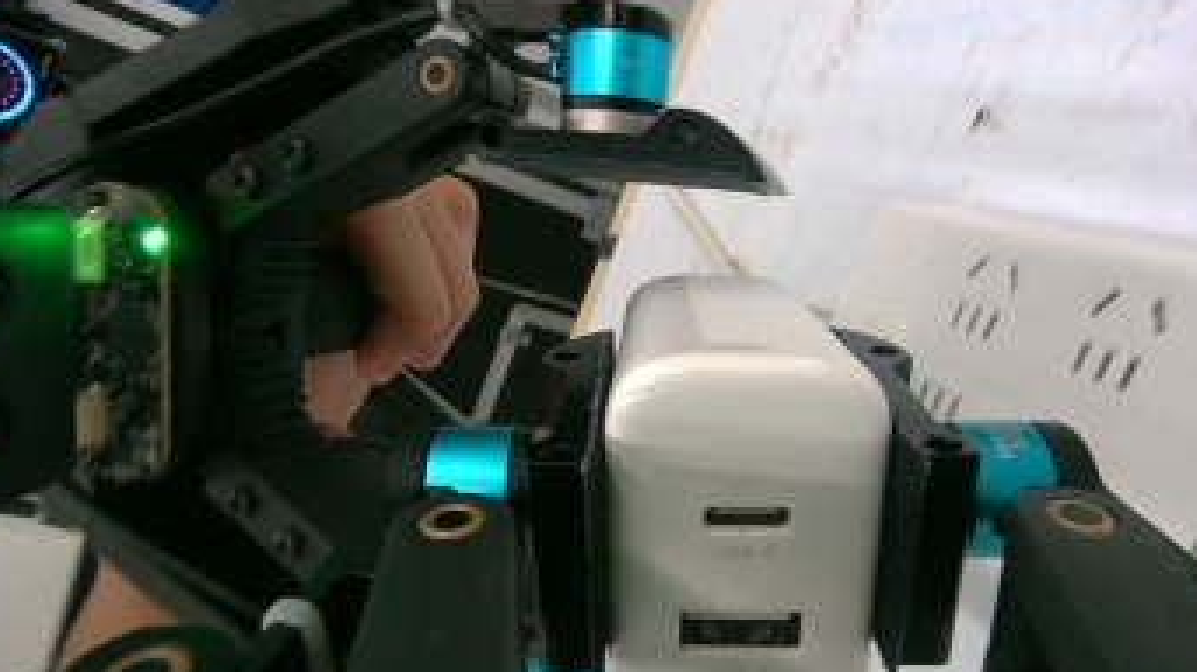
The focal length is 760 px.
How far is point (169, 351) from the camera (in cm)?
12.5
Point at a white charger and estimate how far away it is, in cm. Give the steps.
Pixel: (747, 414)
Edge pixels: (610, 523), (876, 523)
Apparent size = 876 − 610 = 266 px
True size ≈ 2.9 cm
Distance = focal length × true size ÷ apparent size = 760 × 2.9 ÷ 266 = 8.3 cm
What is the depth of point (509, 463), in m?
0.085
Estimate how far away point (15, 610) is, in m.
1.413
